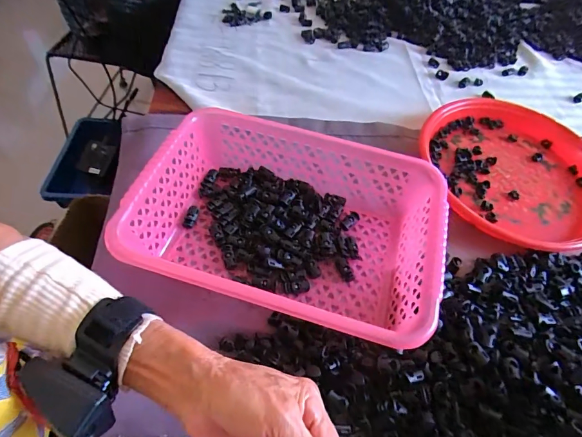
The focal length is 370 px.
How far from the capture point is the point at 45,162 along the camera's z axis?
1915 mm

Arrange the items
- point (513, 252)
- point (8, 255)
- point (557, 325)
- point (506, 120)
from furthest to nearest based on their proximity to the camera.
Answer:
point (506, 120) > point (513, 252) > point (557, 325) > point (8, 255)

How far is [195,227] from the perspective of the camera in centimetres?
44.0

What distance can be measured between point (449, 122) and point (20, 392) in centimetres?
58.3

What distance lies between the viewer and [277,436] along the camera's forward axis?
0.219 meters

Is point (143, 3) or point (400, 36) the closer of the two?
point (400, 36)

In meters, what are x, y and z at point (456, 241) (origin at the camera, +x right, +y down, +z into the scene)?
(0.200, 0.028, 0.452)

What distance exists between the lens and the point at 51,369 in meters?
0.259

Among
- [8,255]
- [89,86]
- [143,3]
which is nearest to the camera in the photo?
[8,255]

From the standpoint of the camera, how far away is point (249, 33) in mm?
704

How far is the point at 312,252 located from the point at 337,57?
1.403 feet

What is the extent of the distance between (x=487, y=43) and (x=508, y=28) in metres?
0.081

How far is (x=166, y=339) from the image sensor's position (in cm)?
25.9

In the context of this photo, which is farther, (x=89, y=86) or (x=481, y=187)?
(x=89, y=86)

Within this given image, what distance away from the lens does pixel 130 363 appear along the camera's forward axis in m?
0.260

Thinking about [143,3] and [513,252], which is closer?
[513,252]

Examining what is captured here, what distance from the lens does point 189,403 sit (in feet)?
0.792

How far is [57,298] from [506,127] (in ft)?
2.014

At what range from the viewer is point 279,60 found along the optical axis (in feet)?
2.109

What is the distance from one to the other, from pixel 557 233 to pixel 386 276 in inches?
9.20

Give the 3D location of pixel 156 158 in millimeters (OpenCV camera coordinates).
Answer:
(-144, -64, 397)

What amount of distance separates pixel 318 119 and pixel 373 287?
272 mm

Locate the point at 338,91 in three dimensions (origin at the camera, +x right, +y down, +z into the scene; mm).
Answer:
(77, -208, 610)
